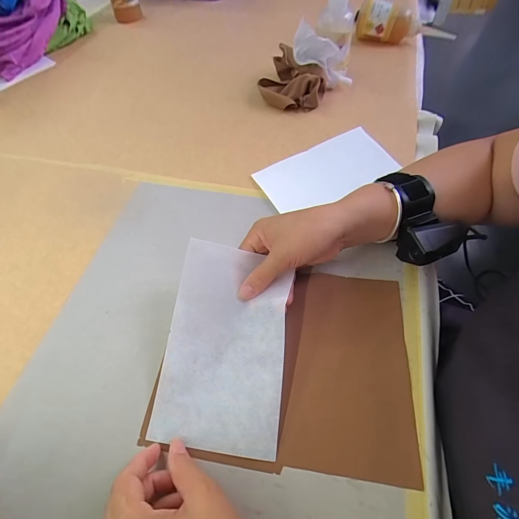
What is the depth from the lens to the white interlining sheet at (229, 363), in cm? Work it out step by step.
Opposite edges: (246, 251), (209, 451)
Actual size across the line of sight: about 18.2 cm
Apparent size = sqrt((246 - 209)^2 + (451 - 251)^2) = 203 px
Focal length: about 320 px
Distance from the camera = focal length * actual size / apparent size = 320 * 18.2 / 203 = 28.7 cm
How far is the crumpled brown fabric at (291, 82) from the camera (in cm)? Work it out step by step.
Opposite edges: (262, 78), (315, 108)
Actual size across the line of sight: about 10.3 cm
Apparent size = sqrt((315 - 262)^2 + (108 - 78)^2) = 61 px
Distance from the camera = focal length * actual size / apparent size = 320 * 10.3 / 61 = 54.0 cm
